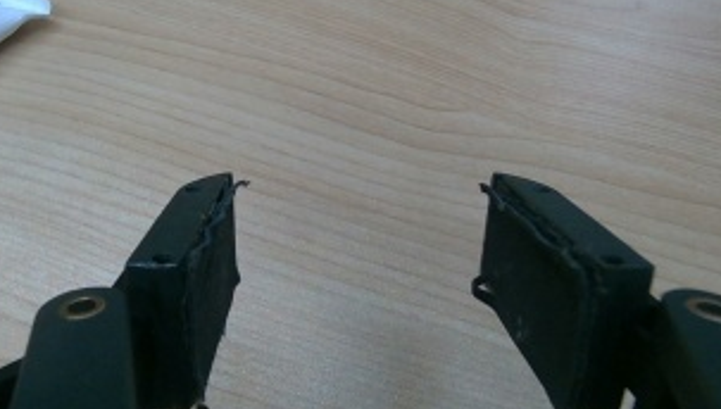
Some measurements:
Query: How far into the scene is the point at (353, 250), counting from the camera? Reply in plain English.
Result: The point at (353, 250) sits about 151mm away.
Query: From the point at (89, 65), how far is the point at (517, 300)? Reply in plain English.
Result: It's about 163mm.
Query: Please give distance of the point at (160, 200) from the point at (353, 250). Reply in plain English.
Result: Estimated: 60mm.
